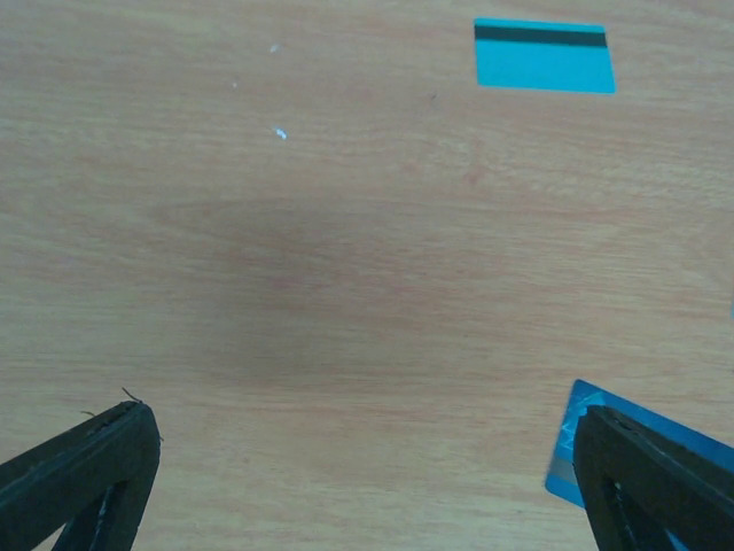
<question>Which sits closer to the camera, the spot at (407,108) or the spot at (305,490), in this frame? Use a full sentence.</question>
<answer>Between the spot at (305,490) and the spot at (407,108), the nearer to the camera turns out to be the spot at (305,490).</answer>
<question>Which sits closer to the camera, the spot at (85,454) or the spot at (670,187), in this frame? Use a full sentence.</question>
<answer>Between the spot at (670,187) and the spot at (85,454), the nearer to the camera turns out to be the spot at (85,454).</answer>
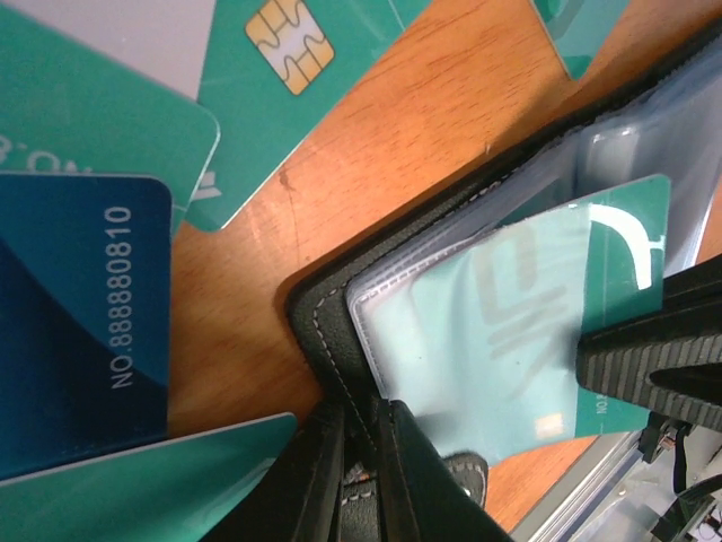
<question>Which sits closer to the camera, the spot at (689,180) or the spot at (174,488), in this frame? Use a full sentence.</question>
<answer>Between the spot at (174,488) and the spot at (689,180), the nearer to the camera turns out to be the spot at (174,488).</answer>
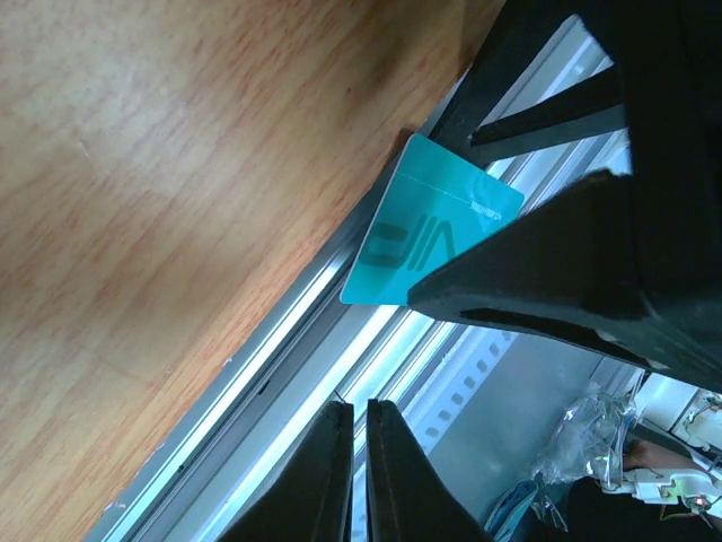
<question>Which sits closer to the camera, the spot at (28,322) or the spot at (300,154), in this frame? Use a full sentence.</question>
<answer>Between the spot at (300,154) and the spot at (28,322), the nearer to the camera turns out to be the spot at (28,322).</answer>
